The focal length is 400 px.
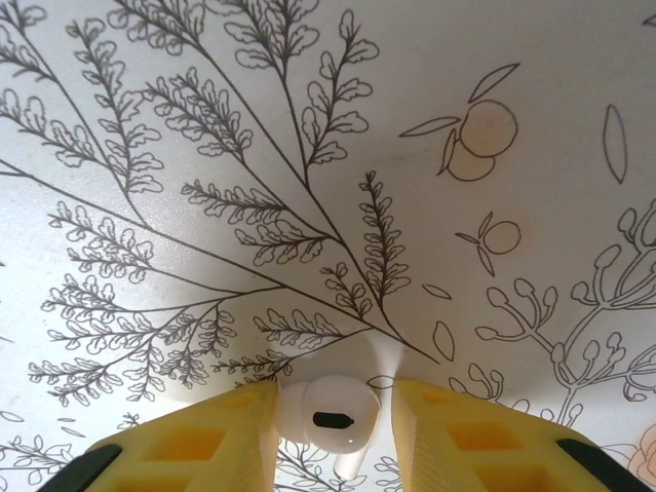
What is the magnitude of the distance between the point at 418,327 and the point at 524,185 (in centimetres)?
3.4

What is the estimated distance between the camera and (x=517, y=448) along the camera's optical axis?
6.2 centimetres

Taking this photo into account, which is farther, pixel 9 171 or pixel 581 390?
pixel 581 390

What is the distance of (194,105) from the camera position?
62 millimetres

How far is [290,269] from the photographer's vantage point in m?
0.077

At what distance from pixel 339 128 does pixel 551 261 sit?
0.156 feet

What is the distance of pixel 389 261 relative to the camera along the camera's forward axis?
7.6 centimetres

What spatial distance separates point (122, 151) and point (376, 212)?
44mm

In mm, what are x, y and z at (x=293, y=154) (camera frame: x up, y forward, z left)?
(15, 66, 6)

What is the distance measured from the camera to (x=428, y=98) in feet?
0.203

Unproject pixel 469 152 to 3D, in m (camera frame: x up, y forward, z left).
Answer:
(0.015, 0.066, -0.023)

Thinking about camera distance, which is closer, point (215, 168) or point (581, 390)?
point (215, 168)

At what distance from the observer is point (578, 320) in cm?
8.2

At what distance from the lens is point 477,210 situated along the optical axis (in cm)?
7.1

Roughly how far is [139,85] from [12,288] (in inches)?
1.97

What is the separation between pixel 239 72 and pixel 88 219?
3.8cm

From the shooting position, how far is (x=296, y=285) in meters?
0.078

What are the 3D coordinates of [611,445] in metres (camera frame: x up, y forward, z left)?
(-0.051, 0.101, -0.073)

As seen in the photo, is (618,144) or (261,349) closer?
(618,144)

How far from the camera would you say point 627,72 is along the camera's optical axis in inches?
2.36

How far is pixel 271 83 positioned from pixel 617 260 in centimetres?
7.1
